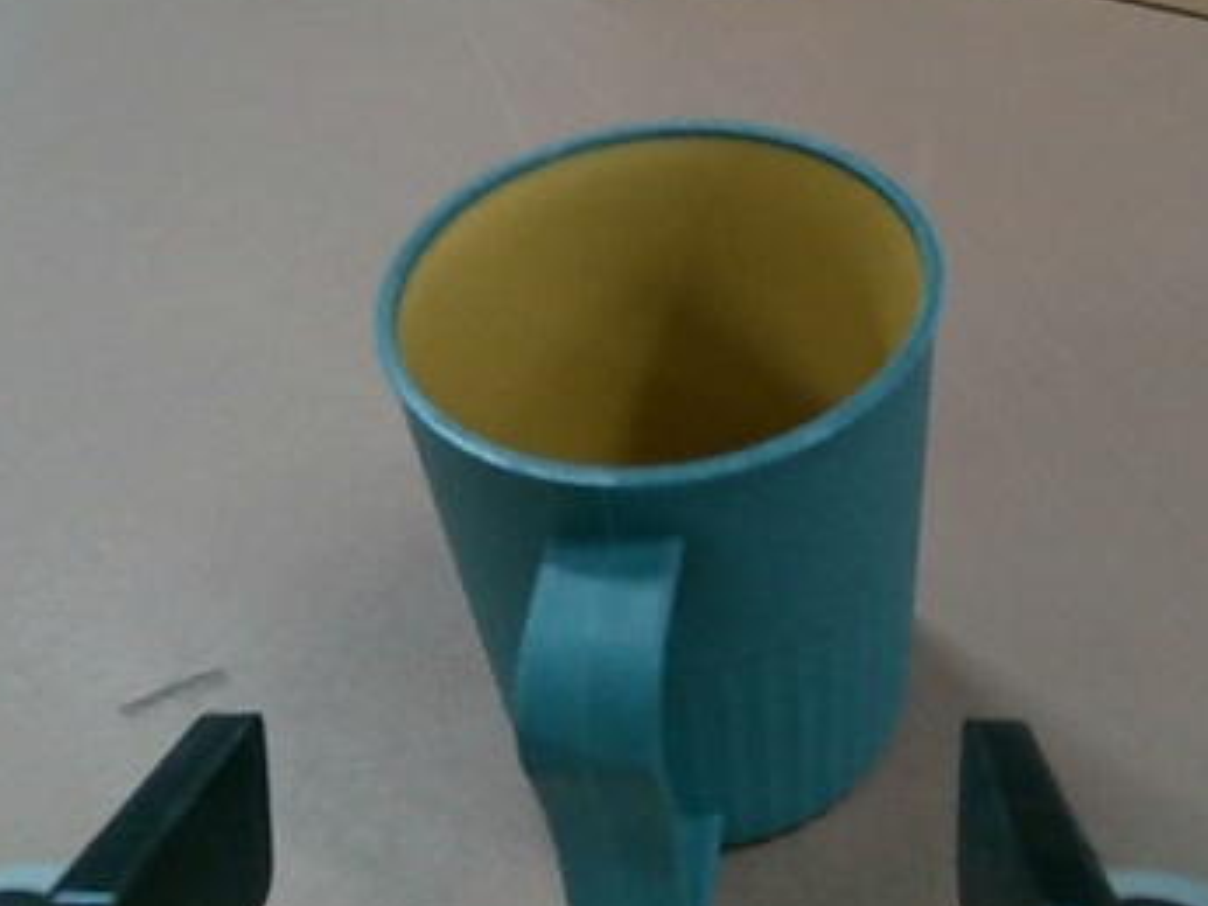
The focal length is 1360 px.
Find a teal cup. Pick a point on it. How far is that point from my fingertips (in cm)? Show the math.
Where the fingertips would meet: pixel (612, 811), depth ≈ 16.4 cm
Teal cup: pixel (660, 337), depth ≈ 25.6 cm
Ahead = object depth - fingertip depth = 25.6 - 16.4 = 9.2 cm
Right of the fingertips ≈ 0.3 cm
Down from the fingertips ≈ -5.5 cm
Straight-line distance = √(ahead² + right² + down²) = √(9.2² + 0.3² + (-5.5)²) = 10.7 cm
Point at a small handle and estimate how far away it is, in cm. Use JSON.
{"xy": [596, 631], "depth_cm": 16.6}
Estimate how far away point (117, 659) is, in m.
0.272
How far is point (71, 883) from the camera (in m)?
0.118
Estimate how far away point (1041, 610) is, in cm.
26.5
